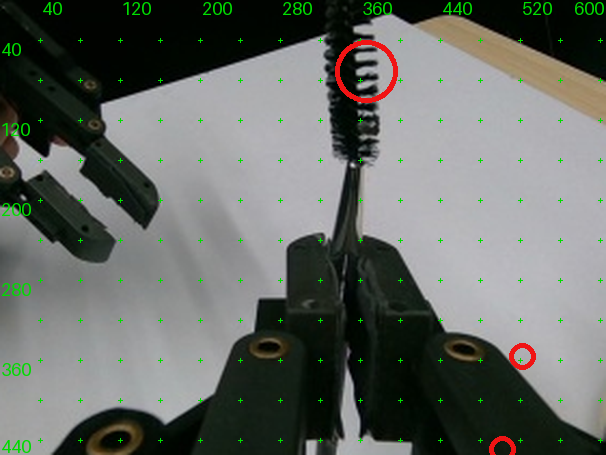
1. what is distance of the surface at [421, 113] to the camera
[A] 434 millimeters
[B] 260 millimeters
[A] 434 millimeters
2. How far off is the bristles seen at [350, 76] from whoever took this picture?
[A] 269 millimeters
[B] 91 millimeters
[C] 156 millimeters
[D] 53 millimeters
[B] 91 millimeters
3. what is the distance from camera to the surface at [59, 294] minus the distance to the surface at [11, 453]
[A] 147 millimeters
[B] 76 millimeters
[B] 76 millimeters
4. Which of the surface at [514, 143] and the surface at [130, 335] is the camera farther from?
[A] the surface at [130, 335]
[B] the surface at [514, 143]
[B] the surface at [514, 143]
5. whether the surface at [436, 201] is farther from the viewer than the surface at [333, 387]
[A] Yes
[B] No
[A] Yes
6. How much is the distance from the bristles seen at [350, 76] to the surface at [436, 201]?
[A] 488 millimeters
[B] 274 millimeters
[B] 274 millimeters
